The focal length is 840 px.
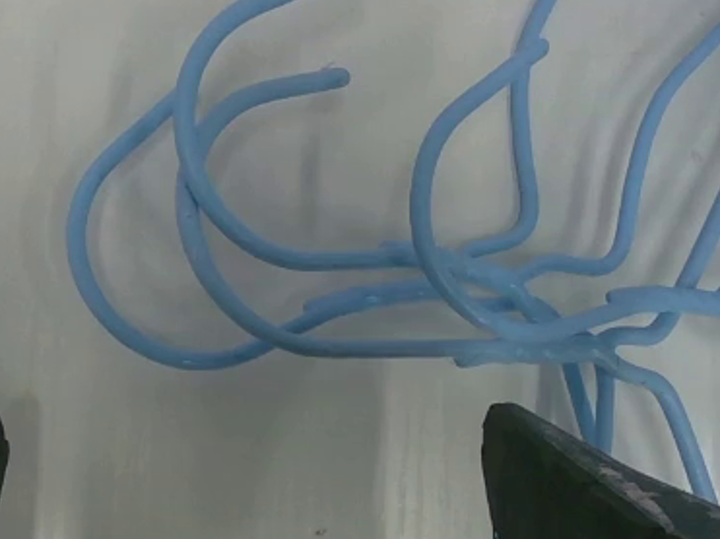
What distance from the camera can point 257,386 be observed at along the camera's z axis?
0.577ft

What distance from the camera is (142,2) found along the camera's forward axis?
7.15 inches

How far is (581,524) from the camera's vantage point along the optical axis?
11.0cm

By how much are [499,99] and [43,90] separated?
10.3 centimetres

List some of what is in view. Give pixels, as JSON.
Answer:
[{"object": "hangers", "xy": [532, 311]}]

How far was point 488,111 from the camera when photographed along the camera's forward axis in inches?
7.95

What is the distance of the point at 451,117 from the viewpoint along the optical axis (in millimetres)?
199

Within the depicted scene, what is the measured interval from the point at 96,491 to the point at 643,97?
15.7 cm

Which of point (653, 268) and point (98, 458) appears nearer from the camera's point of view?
point (98, 458)

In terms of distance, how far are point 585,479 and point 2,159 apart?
128mm

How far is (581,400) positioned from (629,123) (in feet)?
0.224

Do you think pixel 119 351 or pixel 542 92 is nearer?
pixel 119 351

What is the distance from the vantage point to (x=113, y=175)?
17.4 cm

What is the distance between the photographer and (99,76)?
0.579ft

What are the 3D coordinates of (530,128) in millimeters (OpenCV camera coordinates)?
(39, -32, 204)

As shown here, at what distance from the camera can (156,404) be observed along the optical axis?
0.555 feet

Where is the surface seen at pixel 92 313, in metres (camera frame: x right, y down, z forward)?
(-0.056, 0.009, 0.168)
